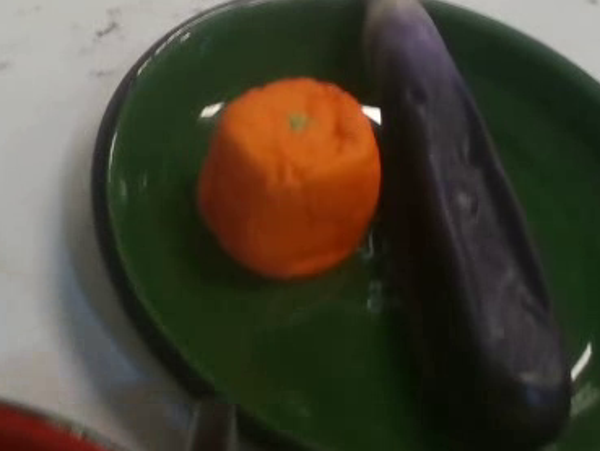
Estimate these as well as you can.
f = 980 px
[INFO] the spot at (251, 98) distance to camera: 33.8 cm.
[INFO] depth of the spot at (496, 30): 42.3 cm.
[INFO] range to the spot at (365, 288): 35.6 cm.
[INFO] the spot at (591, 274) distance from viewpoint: 38.0 cm.
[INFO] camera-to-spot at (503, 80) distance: 42.3 cm.
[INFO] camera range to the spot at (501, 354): 30.4 cm.
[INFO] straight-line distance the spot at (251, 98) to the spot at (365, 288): 8.0 cm.
